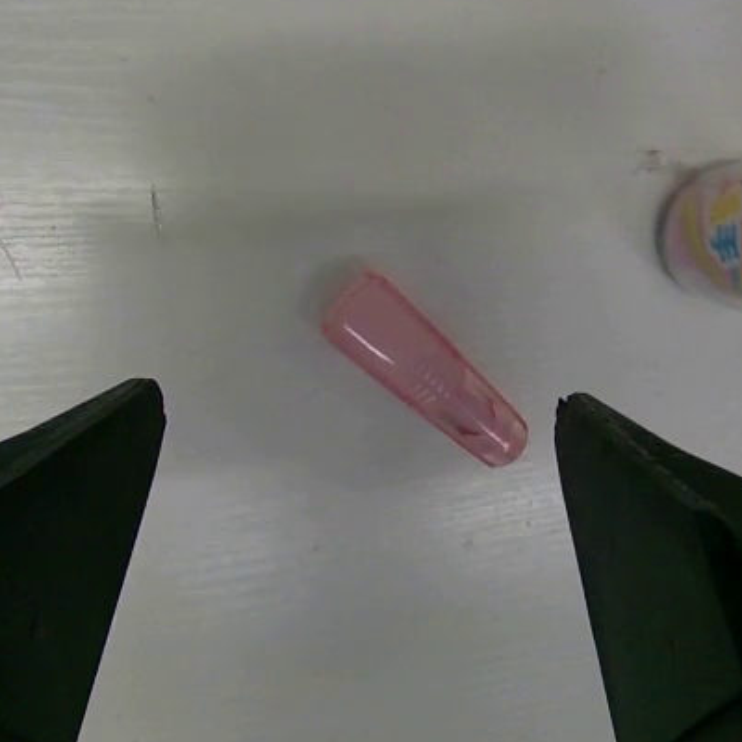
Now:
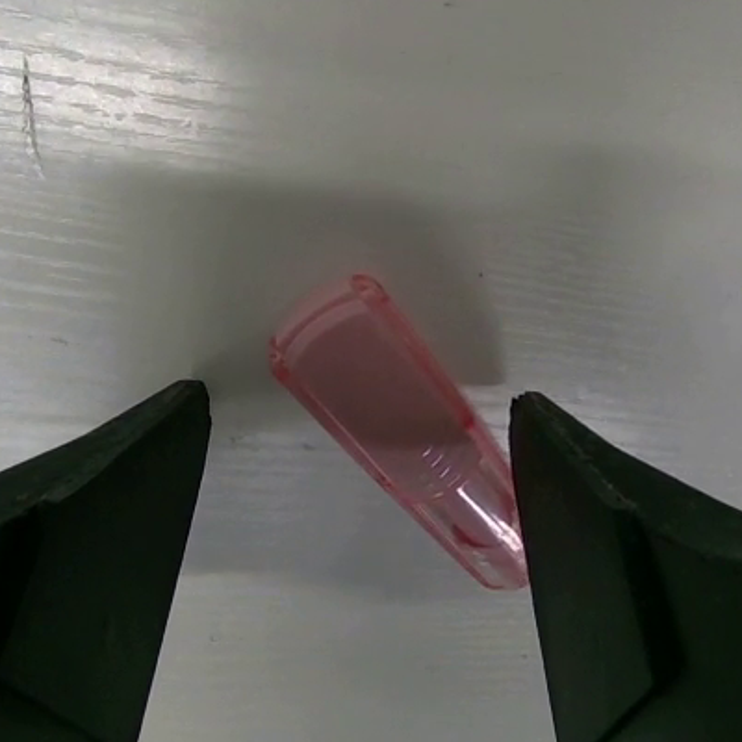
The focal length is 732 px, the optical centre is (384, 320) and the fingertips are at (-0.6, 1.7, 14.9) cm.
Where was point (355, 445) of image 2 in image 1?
[381, 376]
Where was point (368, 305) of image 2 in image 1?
[378, 288]
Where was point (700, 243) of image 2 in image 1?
[564, 216]
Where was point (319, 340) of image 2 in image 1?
[352, 312]
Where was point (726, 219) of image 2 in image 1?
[576, 198]
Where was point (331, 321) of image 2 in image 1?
[357, 301]
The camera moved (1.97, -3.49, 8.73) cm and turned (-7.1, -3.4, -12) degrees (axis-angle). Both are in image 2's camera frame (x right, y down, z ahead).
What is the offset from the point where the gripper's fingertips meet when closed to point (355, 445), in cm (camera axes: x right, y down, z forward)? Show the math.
Same point in image 1: (381, 376)
Lens distortion: small
Without the rotation = (381, 376) rotated by (7.1, 3.4, 12) degrees = (422, 289)
Disparity in y = 289 − 445 = -156 px
Pixels from centre = 289 − 320 = -31 px
Depth = (focal length × move down − pixels from centre × move ahead) / disparity = (732 × (-3.49) − (-31) × 8.73) / (-156) = (-2554.68 − (-270.63)) / (-156) = -2284.05 / (-156) = 14.6 cm
Right of the camera = (x − centre x) × depth / focal length = (355 − 384) × 14.6 / 732 = -0.6 cm
Down from the camera = (y − centre y) × depth / focal length = (445 − 320) × 14.6 / 732 = 2.5 cm
From the fingertips = (right, down, depth) − fingertips = (-0.6, 2.5, 14.6) − (-0.6, 1.7, 14.9) = (0.0, 0.8, -0.3) cm
Between the fingers? yes
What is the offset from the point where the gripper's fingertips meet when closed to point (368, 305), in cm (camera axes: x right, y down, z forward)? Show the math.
Same point in image 1: (378, 288)
Lens distortion: small
Without the rotation = (378, 288) rotated by (7.1, 3.4, 12) degrees = (438, 201)
Disparity in y = 201 − 305 = -104 px
Pixels from centre = 201 − 320 = -119 px
Depth = (focal length × move down − pixels from centre × move ahead) / disparity = (732 × (-3.49) − (-119) × 8.73) / (-104) = (-2554.68 − (-1038.87)) / (-104) = -1515.81 / (-104) = 14.6 cm
Right of the camera = (x − centre x) × depth / focal length = (368 − 384) × 14.6 / 732 = -0.3 cm
Down from the camera = (y − centre y) × depth / focal length = (305 − 320) × 14.6 / 732 = -0.3 cm
From the fingertips = (right, down, depth) − fingertips = (-0.3, -0.3, 14.6) − (-0.6, 1.7, 14.9) = (0.3, -2.0, -0.3) cm
Between the fingers? maybe
